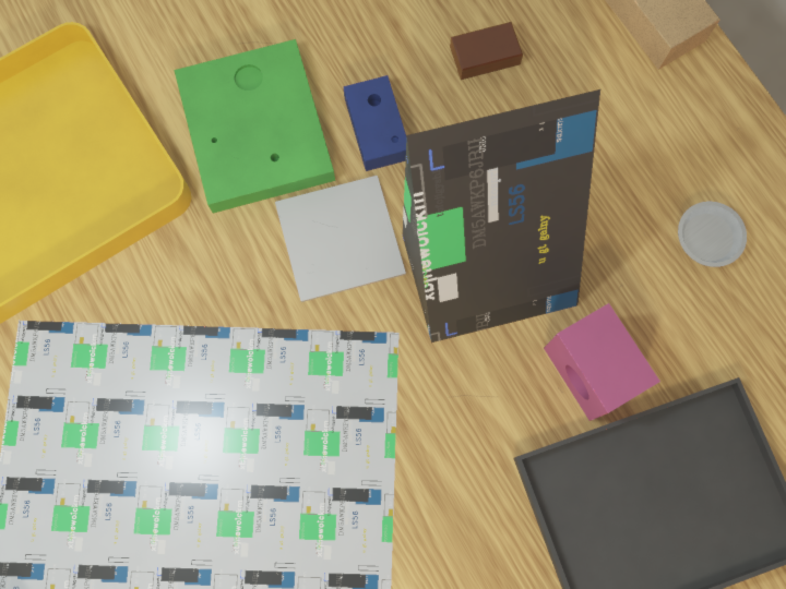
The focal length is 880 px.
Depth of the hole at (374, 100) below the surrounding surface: 11 millimetres
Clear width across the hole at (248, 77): 23 millimetres
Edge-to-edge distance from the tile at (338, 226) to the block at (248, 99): 6 millimetres
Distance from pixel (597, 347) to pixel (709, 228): 162 millimetres
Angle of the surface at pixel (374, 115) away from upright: 90 degrees
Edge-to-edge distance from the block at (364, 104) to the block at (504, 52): 60 millimetres
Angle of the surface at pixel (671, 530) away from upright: 90 degrees
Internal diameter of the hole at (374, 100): 11 millimetres
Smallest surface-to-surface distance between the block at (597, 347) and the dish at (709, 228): 91 millimetres
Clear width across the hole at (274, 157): 7 millimetres
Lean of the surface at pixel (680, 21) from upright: 90 degrees
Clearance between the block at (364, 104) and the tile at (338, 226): 7 millimetres
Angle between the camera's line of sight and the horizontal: 76 degrees
